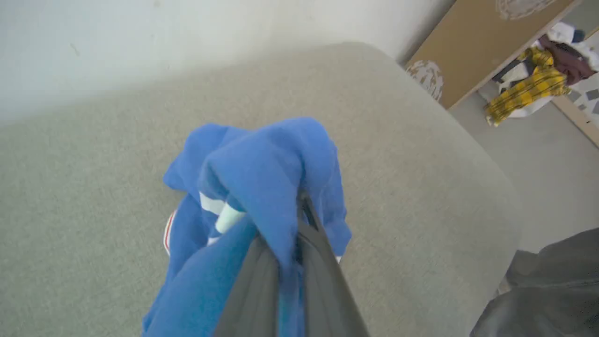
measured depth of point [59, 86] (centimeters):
34.1
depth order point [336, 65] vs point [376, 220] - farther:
point [336, 65]
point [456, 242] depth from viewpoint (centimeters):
32.5
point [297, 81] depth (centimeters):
40.1
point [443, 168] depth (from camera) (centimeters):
39.0
